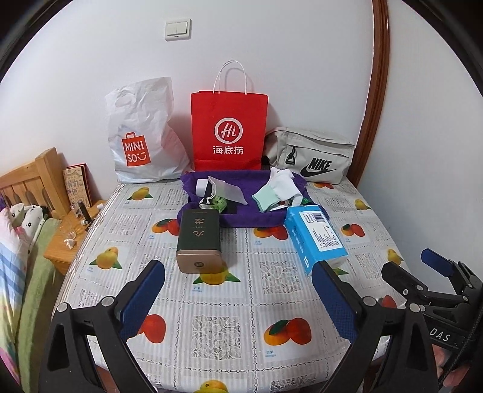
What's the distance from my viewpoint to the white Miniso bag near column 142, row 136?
16.9 in.
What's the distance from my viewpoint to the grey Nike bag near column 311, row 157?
22.8 in.
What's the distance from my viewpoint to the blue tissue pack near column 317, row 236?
14.1 in.
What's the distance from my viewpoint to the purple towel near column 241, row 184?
22.8 in.
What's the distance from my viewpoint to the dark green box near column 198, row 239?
12.9 in.
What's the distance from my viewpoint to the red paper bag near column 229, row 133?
21.1 in.
